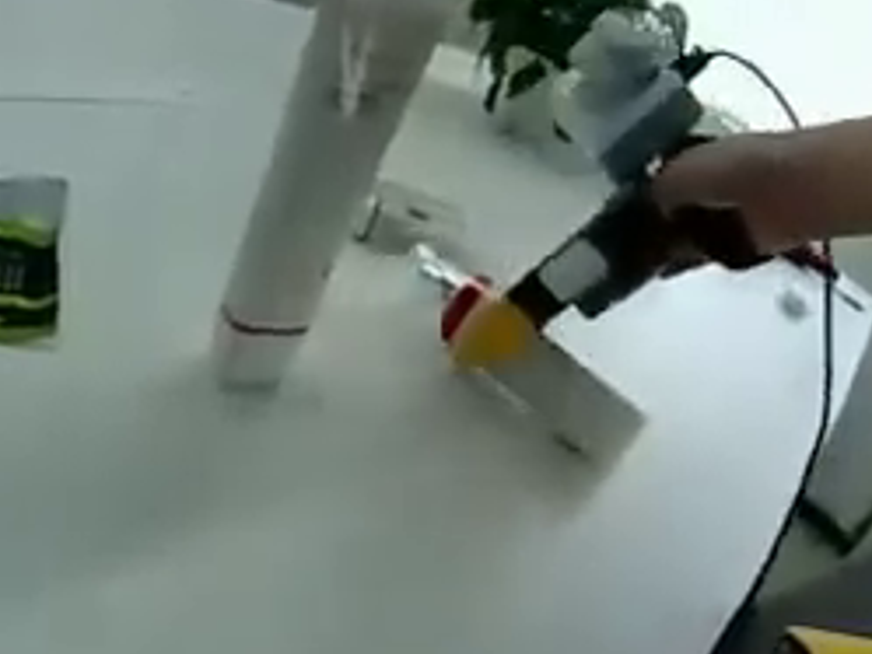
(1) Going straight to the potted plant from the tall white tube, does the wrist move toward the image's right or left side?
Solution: Right
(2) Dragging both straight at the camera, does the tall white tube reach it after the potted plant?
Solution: No
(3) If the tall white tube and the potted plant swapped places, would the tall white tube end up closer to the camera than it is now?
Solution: No
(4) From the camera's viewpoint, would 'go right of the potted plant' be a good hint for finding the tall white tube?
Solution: No
